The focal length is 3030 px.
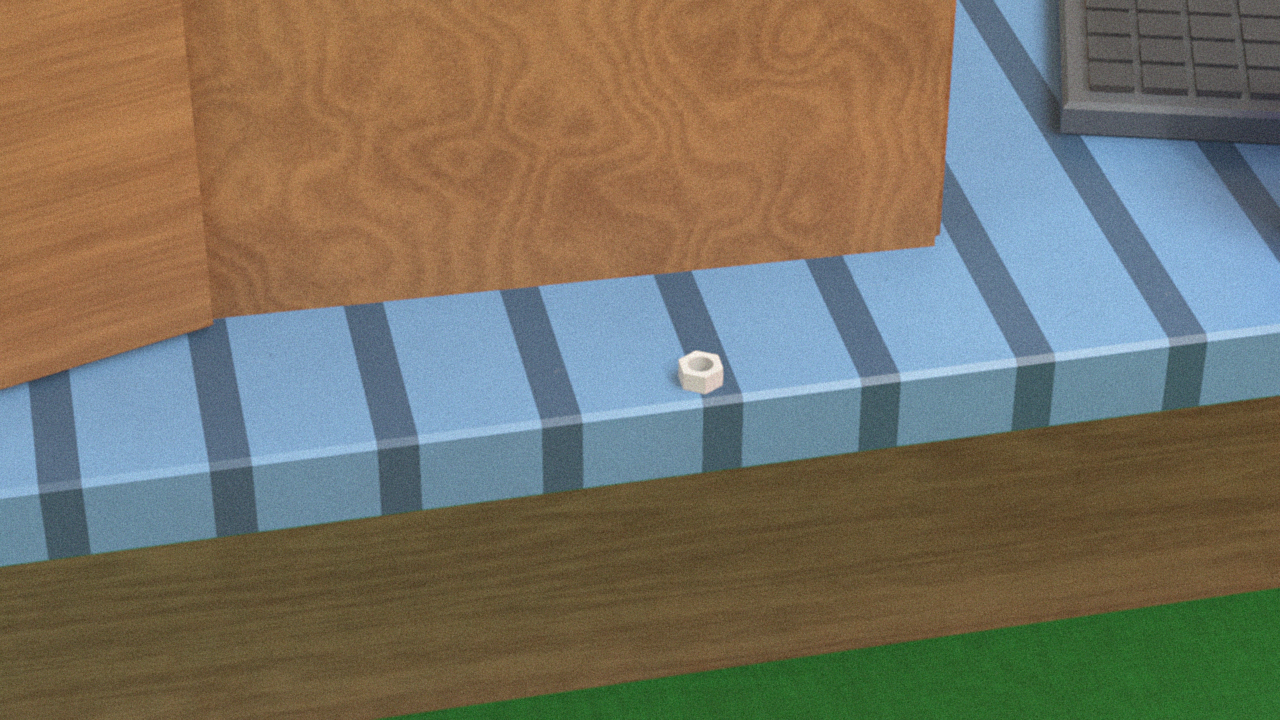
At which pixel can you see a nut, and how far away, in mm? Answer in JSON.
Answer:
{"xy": [700, 372], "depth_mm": 962}

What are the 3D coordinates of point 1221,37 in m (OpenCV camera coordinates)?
(0.214, -0.118, 1.114)

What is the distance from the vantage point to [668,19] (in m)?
0.962

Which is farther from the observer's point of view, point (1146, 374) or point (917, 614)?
point (917, 614)

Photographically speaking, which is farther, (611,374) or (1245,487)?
(1245,487)

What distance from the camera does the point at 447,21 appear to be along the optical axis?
94.8 cm

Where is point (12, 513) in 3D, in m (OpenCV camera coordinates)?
(-0.192, 0.047, 0.928)

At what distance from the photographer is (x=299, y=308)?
100.1 centimetres

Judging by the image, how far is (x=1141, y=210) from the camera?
1.051 meters

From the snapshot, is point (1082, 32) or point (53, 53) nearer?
point (53, 53)

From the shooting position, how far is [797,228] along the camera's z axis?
1018 millimetres

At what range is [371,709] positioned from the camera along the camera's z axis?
2121 millimetres

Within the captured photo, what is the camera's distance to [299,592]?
2.047 meters

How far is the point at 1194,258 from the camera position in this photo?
102.7cm

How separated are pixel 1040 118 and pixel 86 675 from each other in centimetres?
112.2

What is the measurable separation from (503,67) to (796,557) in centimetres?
119.6

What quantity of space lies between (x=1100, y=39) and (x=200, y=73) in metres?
0.351

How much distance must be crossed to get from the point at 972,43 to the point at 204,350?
33.3 centimetres
